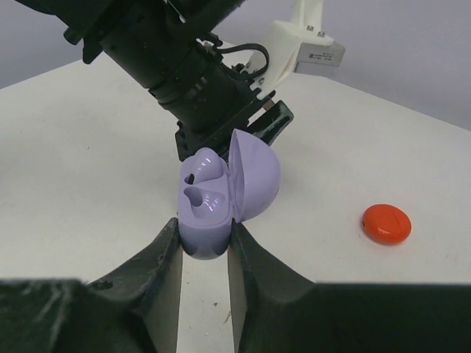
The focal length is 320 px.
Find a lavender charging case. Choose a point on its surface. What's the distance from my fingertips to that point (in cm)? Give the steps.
Where the fingertips would meet: pixel (206, 225), depth ≈ 14.9 cm
Lavender charging case: pixel (219, 194), depth ≈ 12.0 cm
Forward = object depth - fingertip depth = 12.0 - 14.9 = -2.9 cm
Right of the fingertips ≈ 0.5 cm
Down from the fingertips ≈ -1.5 cm
Straight-line distance = √(forward² + right² + down²) = √((-2.9)² + 0.5² + (-1.5)²) = 3.3 cm
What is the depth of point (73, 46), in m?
0.76
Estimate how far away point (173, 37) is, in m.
0.22
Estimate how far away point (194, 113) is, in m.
0.26
